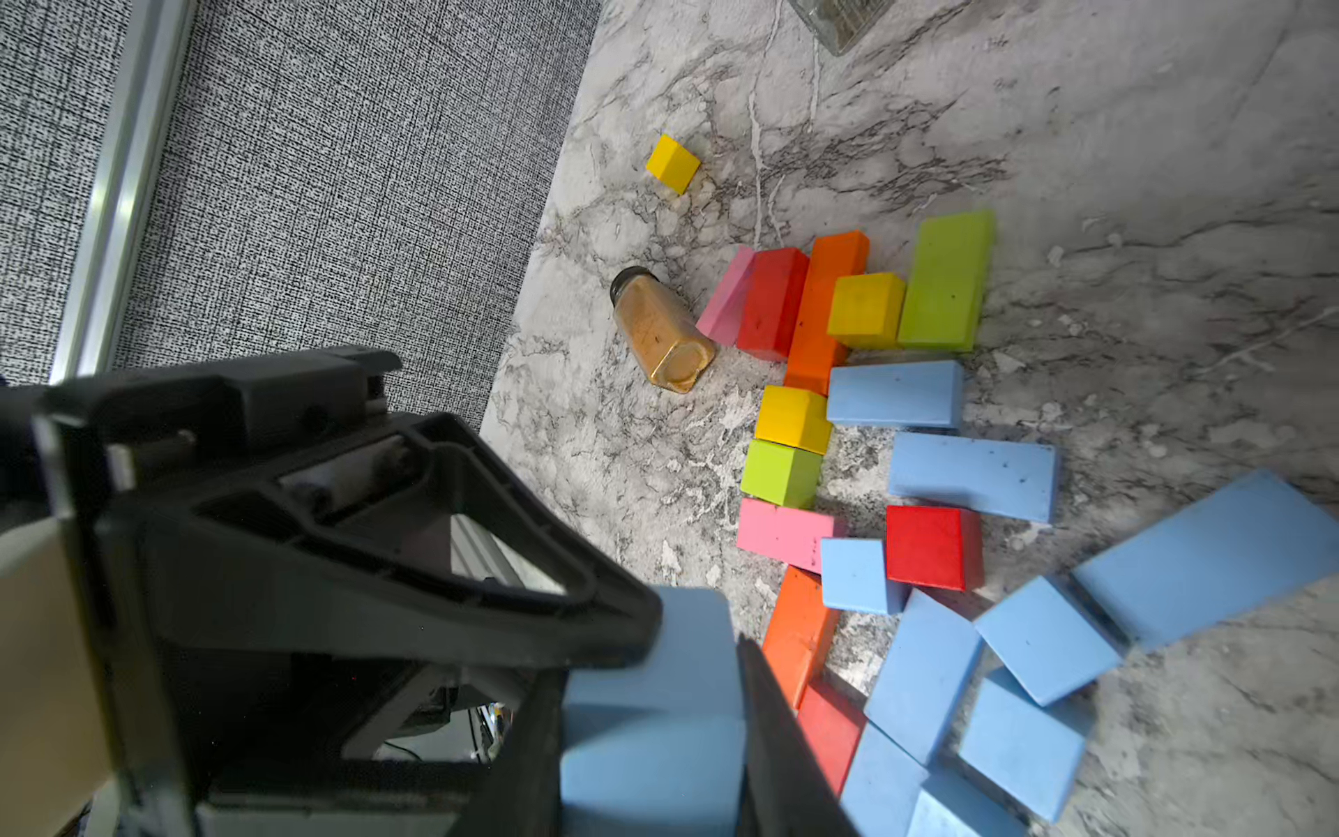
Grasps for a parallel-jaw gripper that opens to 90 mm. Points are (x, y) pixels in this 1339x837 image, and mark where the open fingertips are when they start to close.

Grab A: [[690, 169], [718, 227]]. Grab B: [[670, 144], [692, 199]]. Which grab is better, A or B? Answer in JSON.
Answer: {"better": "B", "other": "finger_hits_object"}

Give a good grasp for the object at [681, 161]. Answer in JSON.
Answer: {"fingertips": [[665, 198], [697, 141]]}

